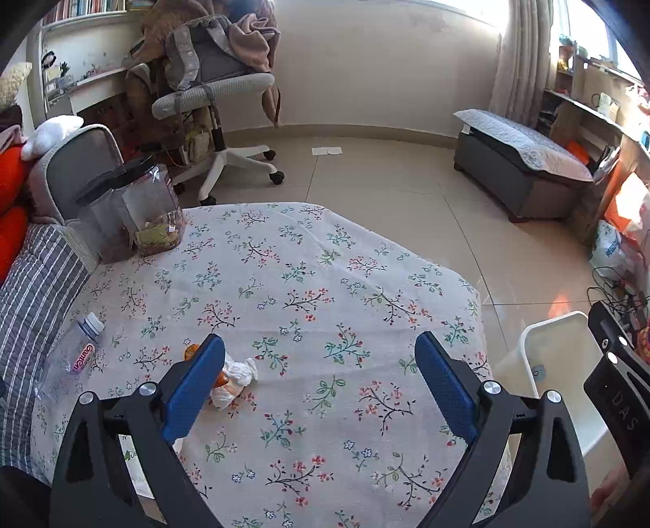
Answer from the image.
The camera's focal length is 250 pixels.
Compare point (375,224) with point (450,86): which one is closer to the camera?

point (375,224)

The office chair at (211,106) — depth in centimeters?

approx. 66.3 cm

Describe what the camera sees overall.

A robot gripper reaches over a surface covered with a flower-patterned cloth, with clear containers near the left edge and a crumpled white item near the gripper. Behind it is a tiled room with a desk chair draped in clothes, a storage bench and cluttered shelves.

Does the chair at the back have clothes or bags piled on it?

Yes, it does.

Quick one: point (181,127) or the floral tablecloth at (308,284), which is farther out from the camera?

point (181,127)

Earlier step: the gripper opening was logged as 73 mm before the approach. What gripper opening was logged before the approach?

73 mm

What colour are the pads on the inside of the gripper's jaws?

Dark blue.

